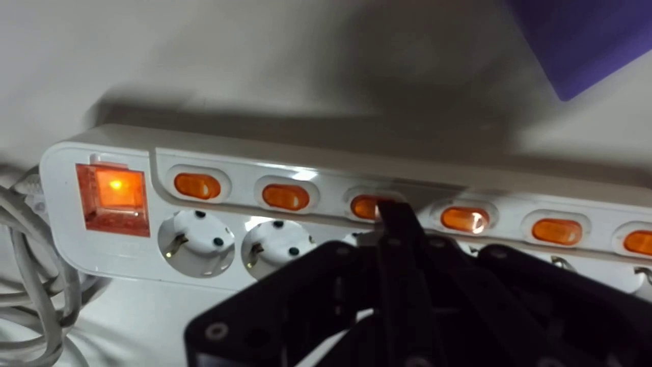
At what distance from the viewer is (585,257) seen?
0.173 metres

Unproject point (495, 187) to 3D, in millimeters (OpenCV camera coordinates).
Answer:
(76, 1, 170)

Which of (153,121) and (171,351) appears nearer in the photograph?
(171,351)

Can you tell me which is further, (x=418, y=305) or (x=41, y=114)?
(x=41, y=114)

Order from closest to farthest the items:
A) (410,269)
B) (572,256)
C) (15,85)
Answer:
(410,269) → (572,256) → (15,85)

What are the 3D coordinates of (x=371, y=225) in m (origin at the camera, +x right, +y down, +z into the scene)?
(0.021, 0.019, 0.179)

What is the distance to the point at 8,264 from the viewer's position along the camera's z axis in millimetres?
248

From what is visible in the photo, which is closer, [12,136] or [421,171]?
[421,171]

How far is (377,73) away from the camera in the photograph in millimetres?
186

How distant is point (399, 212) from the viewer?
15.5 centimetres

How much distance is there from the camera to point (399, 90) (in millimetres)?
189

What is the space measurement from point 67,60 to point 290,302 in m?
0.185

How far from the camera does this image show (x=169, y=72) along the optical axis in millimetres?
193

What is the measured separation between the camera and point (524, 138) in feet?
0.634

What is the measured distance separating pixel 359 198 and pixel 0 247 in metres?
0.240

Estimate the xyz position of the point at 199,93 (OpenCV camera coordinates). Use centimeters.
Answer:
(-6.8, -4.8, 19.6)

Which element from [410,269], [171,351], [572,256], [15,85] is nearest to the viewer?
[171,351]

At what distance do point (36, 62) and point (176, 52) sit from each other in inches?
2.99

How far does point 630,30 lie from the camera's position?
17.0cm

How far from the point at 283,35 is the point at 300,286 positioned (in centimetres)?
13.0

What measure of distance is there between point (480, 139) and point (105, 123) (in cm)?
20.2

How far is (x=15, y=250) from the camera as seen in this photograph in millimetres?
234

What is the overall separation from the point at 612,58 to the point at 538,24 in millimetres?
39
